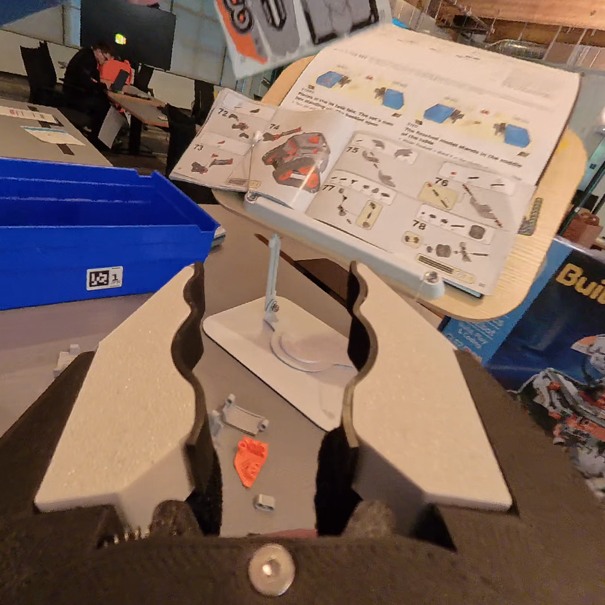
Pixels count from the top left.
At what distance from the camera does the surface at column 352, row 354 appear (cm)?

Roughly 11.4cm.

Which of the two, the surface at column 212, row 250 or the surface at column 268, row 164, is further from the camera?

The surface at column 212, row 250 is the more distant one.

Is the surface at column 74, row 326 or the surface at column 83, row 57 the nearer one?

The surface at column 74, row 326, by the look of it.

